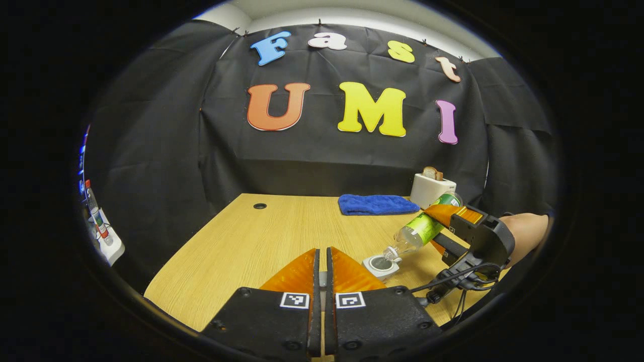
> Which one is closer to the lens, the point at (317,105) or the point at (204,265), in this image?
point at (204,265)
